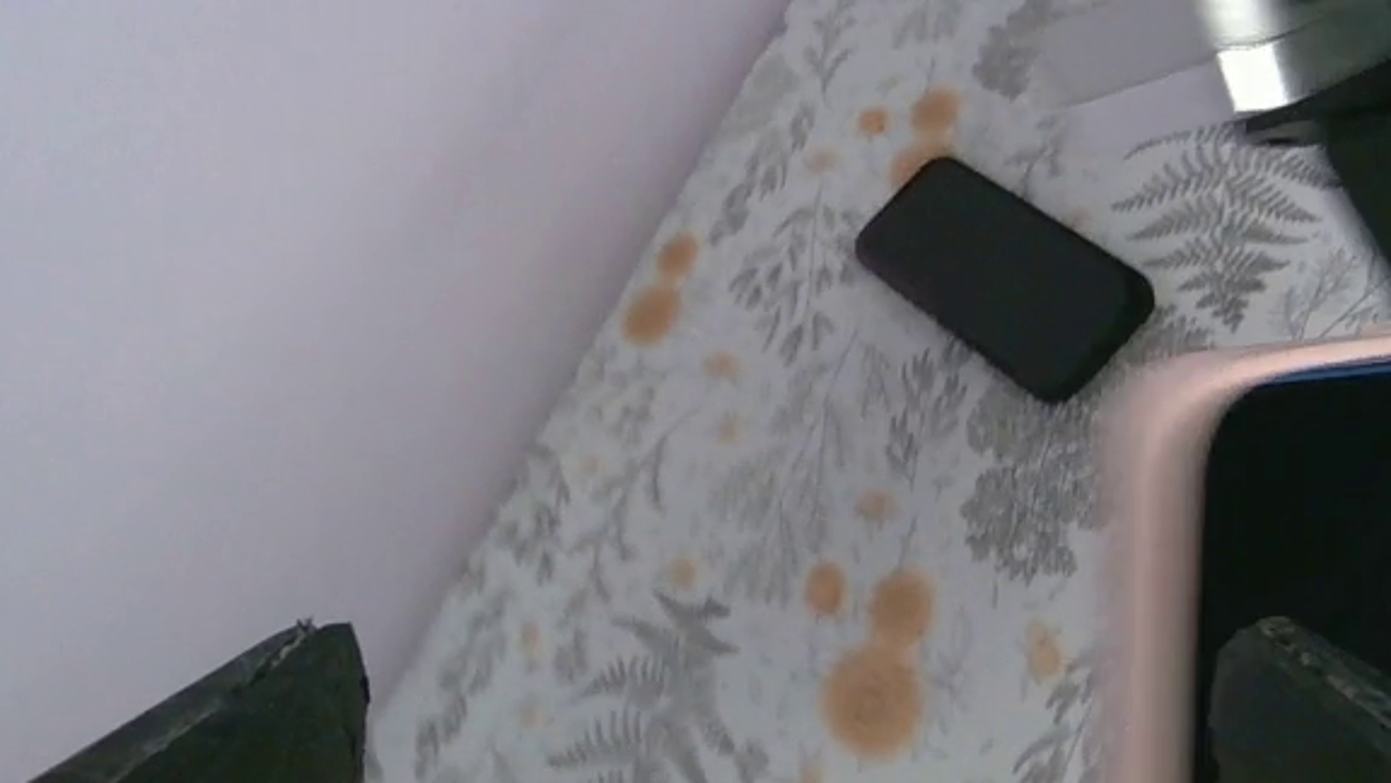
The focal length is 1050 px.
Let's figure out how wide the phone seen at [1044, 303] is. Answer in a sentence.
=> That'd be about 75 millimetres.
